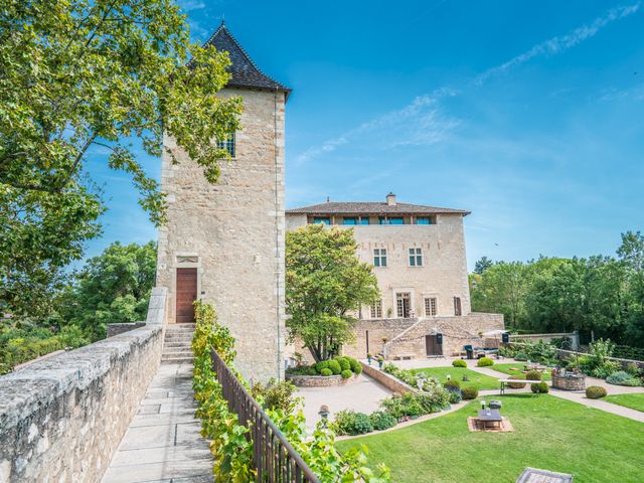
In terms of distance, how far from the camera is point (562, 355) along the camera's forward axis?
92.1 feet

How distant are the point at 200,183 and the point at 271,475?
13.3 metres

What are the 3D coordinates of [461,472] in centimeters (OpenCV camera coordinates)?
(401, 664, 1112)

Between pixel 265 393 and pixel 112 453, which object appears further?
pixel 265 393

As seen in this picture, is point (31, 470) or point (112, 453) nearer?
point (31, 470)

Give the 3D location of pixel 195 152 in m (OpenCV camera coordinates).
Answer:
(-3.46, -2.44, 10.60)

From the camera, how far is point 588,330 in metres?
32.1

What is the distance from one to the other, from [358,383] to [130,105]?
66.3 feet

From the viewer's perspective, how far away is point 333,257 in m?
26.2

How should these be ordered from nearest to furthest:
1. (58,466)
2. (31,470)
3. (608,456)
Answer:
1. (31,470)
2. (58,466)
3. (608,456)

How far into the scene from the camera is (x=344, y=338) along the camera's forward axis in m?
25.7

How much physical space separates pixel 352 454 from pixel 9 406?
6.62 ft

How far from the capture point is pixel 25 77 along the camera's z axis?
7.48 m

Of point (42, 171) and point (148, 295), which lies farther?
point (148, 295)

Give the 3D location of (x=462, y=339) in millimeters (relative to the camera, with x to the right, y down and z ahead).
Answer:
(12204, 8530, 33625)

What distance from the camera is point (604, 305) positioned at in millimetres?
30297

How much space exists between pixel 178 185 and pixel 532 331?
36925 millimetres

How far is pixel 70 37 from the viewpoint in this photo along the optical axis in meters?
8.51

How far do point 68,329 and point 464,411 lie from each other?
104ft

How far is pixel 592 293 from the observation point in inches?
1231

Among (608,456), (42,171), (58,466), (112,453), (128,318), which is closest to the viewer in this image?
(58,466)

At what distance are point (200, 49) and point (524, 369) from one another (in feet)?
83.4

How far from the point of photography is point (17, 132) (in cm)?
725
